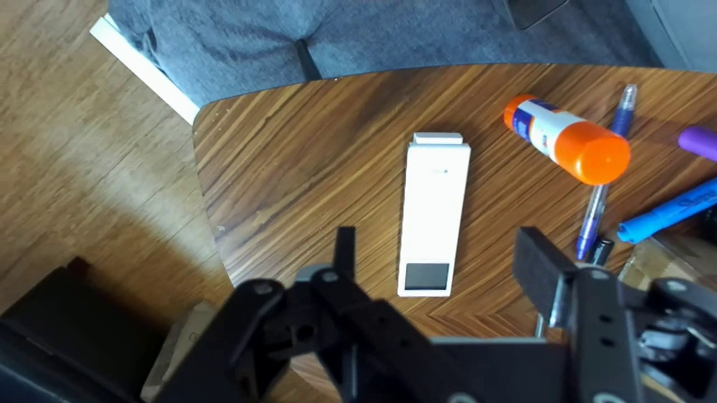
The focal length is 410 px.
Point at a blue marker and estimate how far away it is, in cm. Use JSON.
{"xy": [669, 210], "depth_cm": 31.4}
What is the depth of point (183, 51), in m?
0.728
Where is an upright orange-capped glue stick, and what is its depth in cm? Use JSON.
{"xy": [566, 140], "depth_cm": 21.3}
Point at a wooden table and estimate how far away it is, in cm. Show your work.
Position in the image: (292, 185)
Opposite edges: (204, 200), (663, 200)
Span in the image = 663 - 204 = 459 px
Physical span ≈ 35.9 cm
Depth = focal length * physical span / span in the image = 410 * 35.9 / 459 = 32.1 cm
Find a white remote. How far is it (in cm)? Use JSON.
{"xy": [431, 213], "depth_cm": 30.4}
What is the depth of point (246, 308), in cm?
10.5
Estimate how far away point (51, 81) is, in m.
1.191
